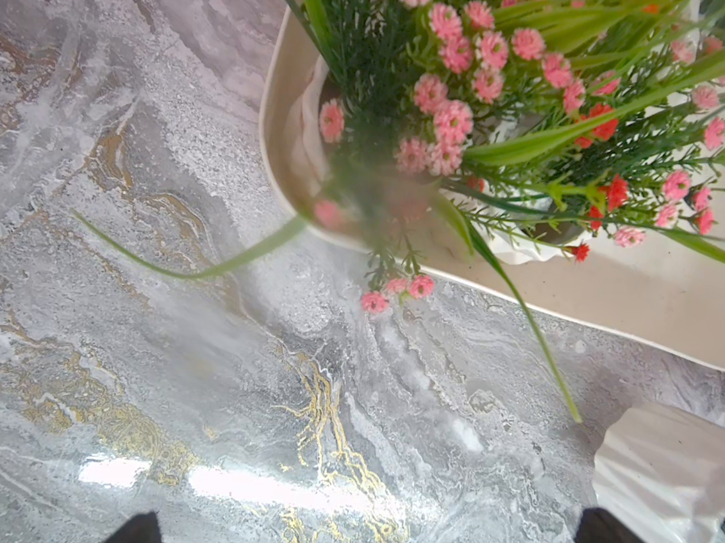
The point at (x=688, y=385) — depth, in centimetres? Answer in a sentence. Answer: Seen from the camera, the point at (x=688, y=385) lies at a depth of 37.1 centimetres.
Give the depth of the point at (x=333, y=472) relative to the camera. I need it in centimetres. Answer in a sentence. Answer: The estimated depth of the point at (x=333, y=472) from the camera is 28.8 centimetres.
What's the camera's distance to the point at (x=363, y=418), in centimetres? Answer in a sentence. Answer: The camera sees the point at (x=363, y=418) at a depth of 29.2 centimetres.
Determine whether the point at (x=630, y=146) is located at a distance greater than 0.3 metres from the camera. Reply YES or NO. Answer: NO
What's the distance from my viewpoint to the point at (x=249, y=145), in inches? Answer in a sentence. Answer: The distance from the camera to the point at (x=249, y=145) is 10.5 inches.
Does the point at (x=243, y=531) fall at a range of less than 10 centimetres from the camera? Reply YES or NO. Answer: NO
